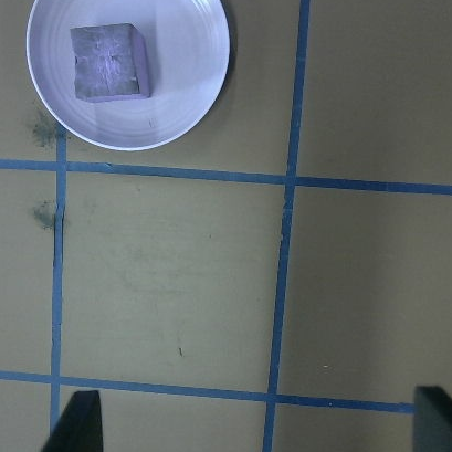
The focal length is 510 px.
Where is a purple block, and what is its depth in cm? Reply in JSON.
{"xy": [109, 60], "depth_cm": 46.3}
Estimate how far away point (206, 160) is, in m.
0.531
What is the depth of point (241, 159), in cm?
52.9
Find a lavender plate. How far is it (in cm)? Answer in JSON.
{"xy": [184, 18], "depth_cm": 51.0}
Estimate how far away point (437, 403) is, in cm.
13.2
